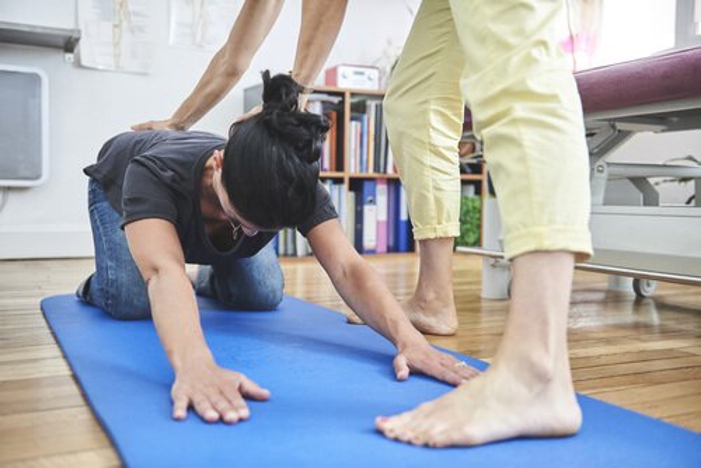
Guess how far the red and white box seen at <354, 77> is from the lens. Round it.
That's 4.3 m.
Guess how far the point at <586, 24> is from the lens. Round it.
That's 4.3 m.
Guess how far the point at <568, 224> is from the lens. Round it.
That's 1.4 m.
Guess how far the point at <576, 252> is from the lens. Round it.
That's 1.4 m.
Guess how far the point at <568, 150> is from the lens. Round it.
That's 1.4 m.
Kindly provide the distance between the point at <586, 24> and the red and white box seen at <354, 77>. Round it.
That's roughly 0.9 m.
